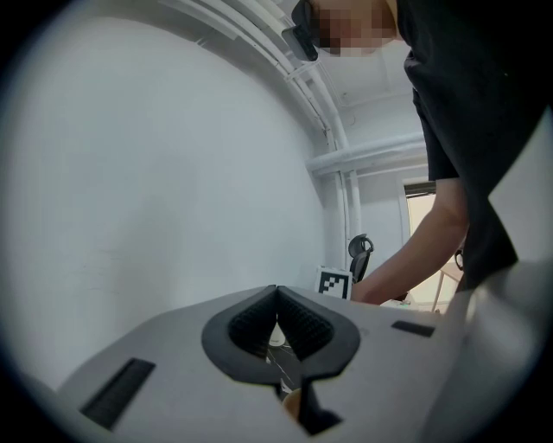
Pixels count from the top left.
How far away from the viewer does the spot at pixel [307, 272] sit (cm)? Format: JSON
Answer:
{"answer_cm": 138.8}
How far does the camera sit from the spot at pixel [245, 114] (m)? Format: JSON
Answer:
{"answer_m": 0.831}
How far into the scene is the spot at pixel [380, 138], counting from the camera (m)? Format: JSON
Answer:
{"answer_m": 1.241}
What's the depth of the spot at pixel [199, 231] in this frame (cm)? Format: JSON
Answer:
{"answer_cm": 58.0}
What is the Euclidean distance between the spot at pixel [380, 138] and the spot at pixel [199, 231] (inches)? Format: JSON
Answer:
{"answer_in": 84.7}
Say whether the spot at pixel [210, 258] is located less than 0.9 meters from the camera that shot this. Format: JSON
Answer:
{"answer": true}
